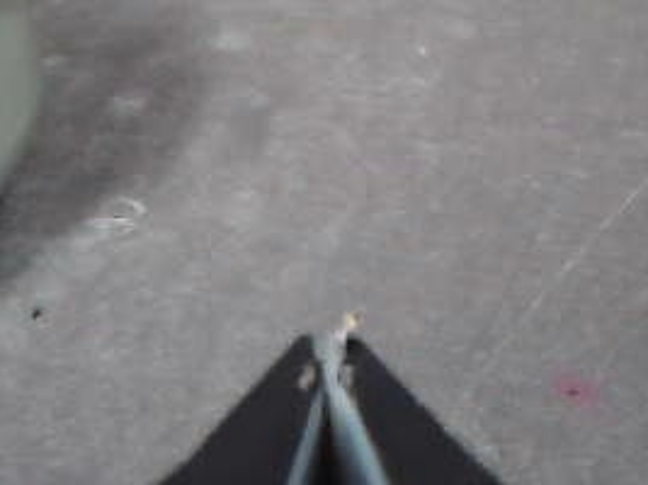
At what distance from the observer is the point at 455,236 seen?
1.169ft

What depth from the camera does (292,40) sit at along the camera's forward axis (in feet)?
1.556

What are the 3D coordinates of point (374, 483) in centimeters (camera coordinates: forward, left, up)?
(9.4, -0.4, -2.0)

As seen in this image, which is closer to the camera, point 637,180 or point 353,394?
point 353,394

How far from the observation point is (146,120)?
1.392 ft

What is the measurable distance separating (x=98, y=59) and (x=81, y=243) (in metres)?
0.132

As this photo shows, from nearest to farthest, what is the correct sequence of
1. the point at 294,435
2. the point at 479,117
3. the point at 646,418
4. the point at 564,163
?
the point at 294,435
the point at 646,418
the point at 564,163
the point at 479,117

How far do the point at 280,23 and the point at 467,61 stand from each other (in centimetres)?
9.1

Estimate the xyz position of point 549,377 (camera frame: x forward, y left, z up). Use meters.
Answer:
(0.305, -0.062, -0.037)

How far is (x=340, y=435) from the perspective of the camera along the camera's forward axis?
0.110 metres

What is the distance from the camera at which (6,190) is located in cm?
38.8

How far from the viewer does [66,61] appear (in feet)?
1.524

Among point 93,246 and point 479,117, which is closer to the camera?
point 93,246

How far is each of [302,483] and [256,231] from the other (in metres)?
0.262

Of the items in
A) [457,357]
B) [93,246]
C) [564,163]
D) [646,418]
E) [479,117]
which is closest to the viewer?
[646,418]

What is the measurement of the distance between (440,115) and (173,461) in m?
0.188

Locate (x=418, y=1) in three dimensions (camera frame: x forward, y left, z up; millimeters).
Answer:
(502, -44, 113)

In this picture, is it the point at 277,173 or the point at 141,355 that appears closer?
the point at 141,355

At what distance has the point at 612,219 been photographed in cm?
36.0

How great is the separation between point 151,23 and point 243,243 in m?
0.176

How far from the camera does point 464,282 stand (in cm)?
33.8

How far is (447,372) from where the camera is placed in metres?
0.307
